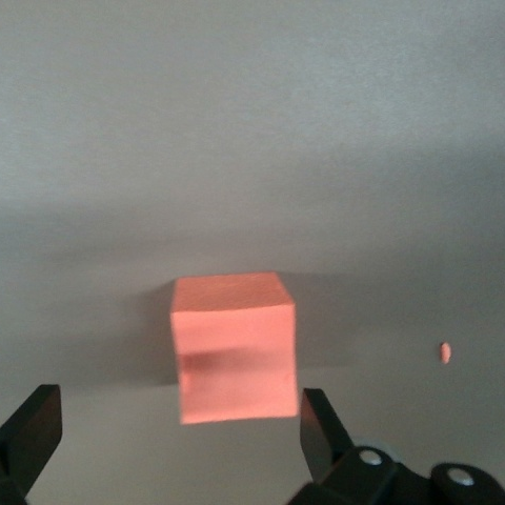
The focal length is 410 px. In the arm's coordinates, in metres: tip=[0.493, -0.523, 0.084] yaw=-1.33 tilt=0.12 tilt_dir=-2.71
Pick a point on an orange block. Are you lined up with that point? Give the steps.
Orange block: at (233, 345)
Spot straight below the gripper: (184, 376)
Offset right in the picture ≈ 0.023 m
Offset up in the picture ≈ 0.015 m
Picture right, in the arm's axes = (cos(yaw), sin(yaw)) = (cos(-1.33), sin(-1.33)) = (0.238, -0.971)
Picture up, in the arm's axes = (-sin(yaw), cos(yaw)) = (0.971, 0.238)
Move = offset right * picture right + offset up * picture up = 0.023 * (0.238, -0.971) + 0.015 * (0.971, 0.238) = (0.020, -0.019) m
New position = tip + move = (0.493, -0.523) + (0.020, -0.019) = (0.513, -0.542) m
Length of the move = sqrt(0.020^2 + (-0.019)^2) = 0.028 m
Lined up (within 0.02 m)? 0.028 >= 0.02, so no
